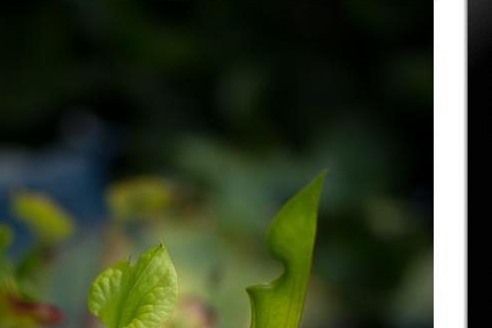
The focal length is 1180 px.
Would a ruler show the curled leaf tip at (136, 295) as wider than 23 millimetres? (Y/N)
Y

